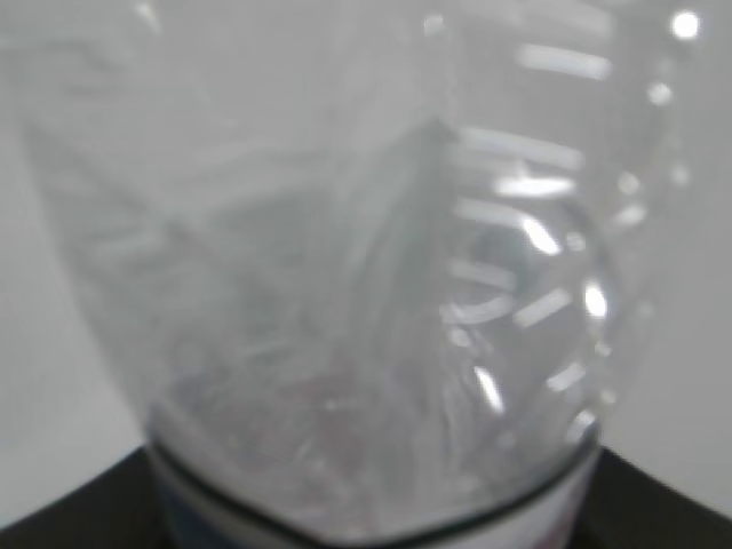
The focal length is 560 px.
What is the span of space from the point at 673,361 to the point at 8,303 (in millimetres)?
348

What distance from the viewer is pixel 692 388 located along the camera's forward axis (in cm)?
32.5

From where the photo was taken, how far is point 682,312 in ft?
1.084

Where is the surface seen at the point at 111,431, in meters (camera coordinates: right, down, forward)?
(-0.149, 0.103, 0.329)

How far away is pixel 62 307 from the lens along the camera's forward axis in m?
0.286

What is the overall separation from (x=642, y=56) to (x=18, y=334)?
0.389 meters

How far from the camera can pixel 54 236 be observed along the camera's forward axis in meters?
0.278

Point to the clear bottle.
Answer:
(344, 287)

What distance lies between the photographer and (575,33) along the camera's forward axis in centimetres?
36.7

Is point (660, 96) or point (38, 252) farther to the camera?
point (660, 96)

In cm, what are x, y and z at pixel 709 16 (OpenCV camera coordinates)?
(21.2, -14.7, 35.1)

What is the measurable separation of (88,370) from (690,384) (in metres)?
0.337

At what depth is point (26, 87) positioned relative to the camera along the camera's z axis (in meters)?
0.260

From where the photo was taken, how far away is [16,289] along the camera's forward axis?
25.9 cm

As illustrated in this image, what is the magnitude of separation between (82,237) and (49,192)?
0.025m

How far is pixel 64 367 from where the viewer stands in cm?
29.0
